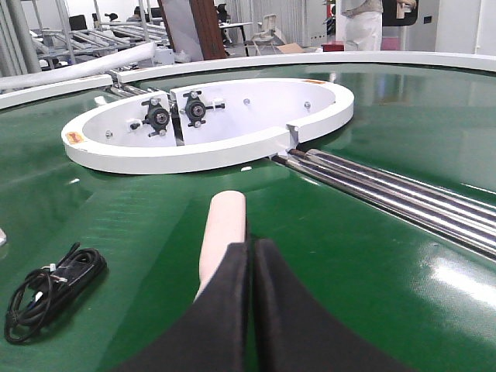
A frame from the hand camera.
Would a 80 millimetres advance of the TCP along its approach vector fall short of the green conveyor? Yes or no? yes
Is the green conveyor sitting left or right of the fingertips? right
